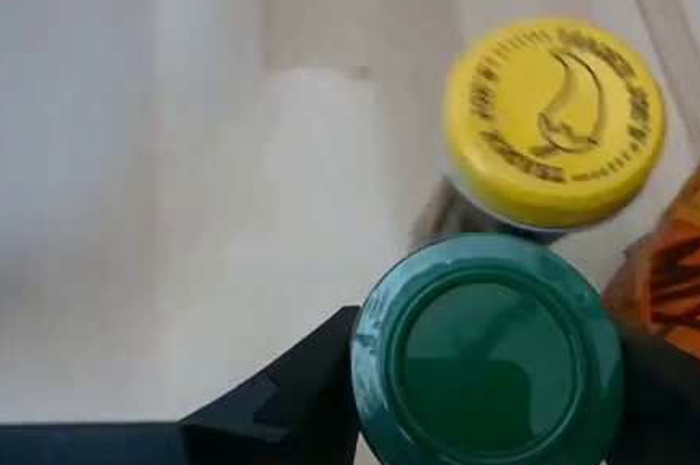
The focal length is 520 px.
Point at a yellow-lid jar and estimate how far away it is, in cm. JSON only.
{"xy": [553, 119], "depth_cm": 11.0}
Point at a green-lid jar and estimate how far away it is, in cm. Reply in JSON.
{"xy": [487, 371], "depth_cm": 8.0}
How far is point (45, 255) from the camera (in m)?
0.200
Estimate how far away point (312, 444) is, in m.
0.070
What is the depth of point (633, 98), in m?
0.112
